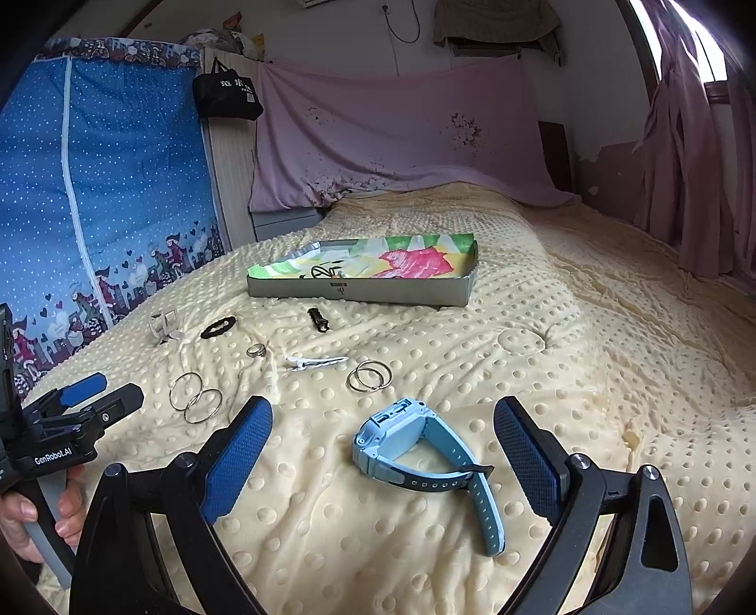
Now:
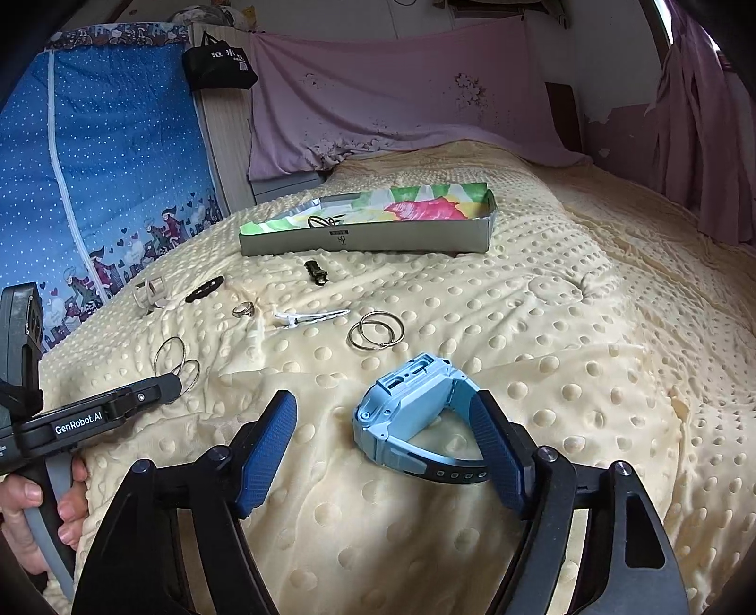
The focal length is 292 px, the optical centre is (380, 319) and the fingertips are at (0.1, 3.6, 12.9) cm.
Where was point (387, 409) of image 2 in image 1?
[377, 437]
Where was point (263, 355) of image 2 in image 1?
[278, 393]
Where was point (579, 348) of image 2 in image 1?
[530, 393]
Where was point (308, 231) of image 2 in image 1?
[311, 281]
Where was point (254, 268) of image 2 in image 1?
[263, 312]
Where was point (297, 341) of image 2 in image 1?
[306, 383]
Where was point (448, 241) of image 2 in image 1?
[432, 297]
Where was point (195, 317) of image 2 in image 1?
[212, 353]
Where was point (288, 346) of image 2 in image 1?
[299, 386]
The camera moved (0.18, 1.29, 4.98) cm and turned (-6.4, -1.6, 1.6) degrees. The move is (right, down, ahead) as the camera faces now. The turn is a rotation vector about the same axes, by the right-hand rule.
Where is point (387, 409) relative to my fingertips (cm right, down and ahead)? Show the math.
Same point in image 1: (377, 437)
Lens distortion: small
Without the rotation = (377, 437) rotated by (6.4, 1.6, -1.6) degrees = (388, 401)
Shift in y = 401 - 409 = -8 px, too small to triangulate
Depth by eye: about 11.1 cm
Right of the camera: about 0.3 cm
Down from the camera: about 3.6 cm
From the fingertips = (right, down, depth) - fingertips = (0.3, 3.6, 11.1) - (0.1, 3.6, 12.9) = (0.2, 0.0, -1.8) cm
Between the fingers? yes
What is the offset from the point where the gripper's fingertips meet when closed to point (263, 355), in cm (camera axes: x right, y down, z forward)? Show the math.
Same point in image 1: (278, 393)
Lens distortion: small
Without the rotation = (278, 393) rotated by (6.4, 1.6, -1.6) degrees = (291, 361)
Shift in x = 291 - 263 = 28 px
Pixels from centre = 291 - 380 = -89 px
Depth = (focal length * move right - pixels from centre * move ahead) / shift = (292 * 0.18 - (-89) * 4.98) / 28 = (52.56 - (-443.22)) / 28 = 495.78 / 28 = 17.7 cm
Right of the camera: about -7.6 cm
Down from the camera: about 2.4 cm
From the fingertips = (right, down, depth) - fingertips = (-7.6, 2.4, 17.7) - (0.1, 3.6, 12.9) = (-7.7, -1.2, 4.8) cm
Between the fingers? no
